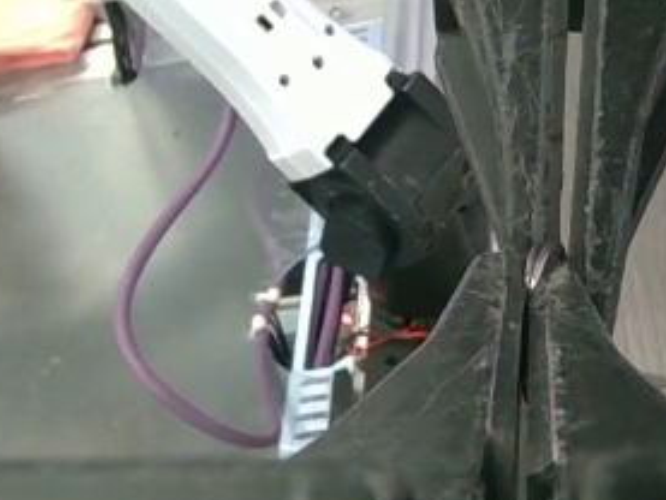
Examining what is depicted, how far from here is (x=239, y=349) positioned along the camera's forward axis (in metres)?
0.644

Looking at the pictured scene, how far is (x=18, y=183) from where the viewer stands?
81.1 cm

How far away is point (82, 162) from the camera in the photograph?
31.55 inches

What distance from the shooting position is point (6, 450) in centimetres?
66.0

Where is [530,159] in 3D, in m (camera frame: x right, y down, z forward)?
(0.029, -0.013, 0.148)

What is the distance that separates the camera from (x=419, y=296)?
22.25 inches

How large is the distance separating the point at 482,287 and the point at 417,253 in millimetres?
373

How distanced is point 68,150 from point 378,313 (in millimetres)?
324

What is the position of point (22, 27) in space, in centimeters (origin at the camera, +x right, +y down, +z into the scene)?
(-24.2, -18.0, 88.6)

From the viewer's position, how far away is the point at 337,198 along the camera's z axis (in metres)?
0.502

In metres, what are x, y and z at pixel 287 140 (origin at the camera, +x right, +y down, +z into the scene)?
(-0.019, -0.051, 0.490)

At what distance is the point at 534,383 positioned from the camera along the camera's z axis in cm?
10.0

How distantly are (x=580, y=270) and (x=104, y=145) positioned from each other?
69.1 centimetres

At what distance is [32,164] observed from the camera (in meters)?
0.819

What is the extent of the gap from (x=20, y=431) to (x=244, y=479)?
25.91 inches

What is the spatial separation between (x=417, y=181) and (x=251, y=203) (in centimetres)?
23.8

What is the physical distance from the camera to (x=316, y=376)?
60.7cm

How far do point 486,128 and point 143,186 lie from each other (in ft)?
1.988
